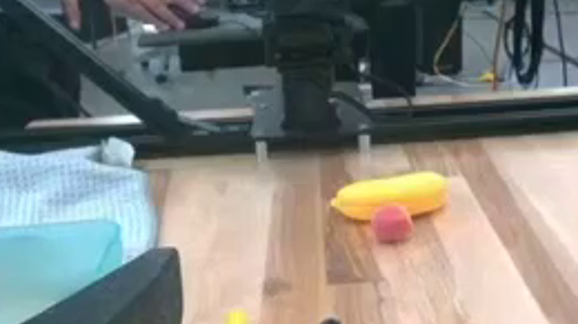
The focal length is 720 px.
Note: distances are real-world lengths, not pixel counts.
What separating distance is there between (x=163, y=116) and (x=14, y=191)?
0.184 metres

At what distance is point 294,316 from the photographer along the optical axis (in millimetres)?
459

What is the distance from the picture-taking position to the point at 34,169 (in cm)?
67.2

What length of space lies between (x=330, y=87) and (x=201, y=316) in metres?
0.349

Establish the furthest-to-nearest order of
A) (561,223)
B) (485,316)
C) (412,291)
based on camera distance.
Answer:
(561,223)
(412,291)
(485,316)

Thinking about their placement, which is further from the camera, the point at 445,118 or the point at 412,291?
the point at 445,118

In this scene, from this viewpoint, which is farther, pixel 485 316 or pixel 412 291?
pixel 412 291

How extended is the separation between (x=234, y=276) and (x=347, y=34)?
1.031ft

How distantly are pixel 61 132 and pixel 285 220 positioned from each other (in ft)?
1.152

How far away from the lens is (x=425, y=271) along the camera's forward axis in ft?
1.644

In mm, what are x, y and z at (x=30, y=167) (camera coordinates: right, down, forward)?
(-236, 5, 675)

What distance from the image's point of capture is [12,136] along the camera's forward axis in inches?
32.07

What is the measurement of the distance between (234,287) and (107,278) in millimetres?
416

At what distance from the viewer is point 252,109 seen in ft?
2.900

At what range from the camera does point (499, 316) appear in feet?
1.446

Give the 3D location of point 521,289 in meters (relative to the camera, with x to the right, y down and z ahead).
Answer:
(0.153, 0.084, 0.469)

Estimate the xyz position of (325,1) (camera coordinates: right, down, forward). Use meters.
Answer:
(0.029, -0.125, 0.557)

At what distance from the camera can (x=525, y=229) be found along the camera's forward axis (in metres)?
0.550

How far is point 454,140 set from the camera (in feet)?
2.498

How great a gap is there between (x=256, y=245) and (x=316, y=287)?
0.083m

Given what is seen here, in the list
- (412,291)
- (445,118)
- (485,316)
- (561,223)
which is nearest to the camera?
(485,316)

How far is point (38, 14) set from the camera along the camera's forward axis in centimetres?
73.7
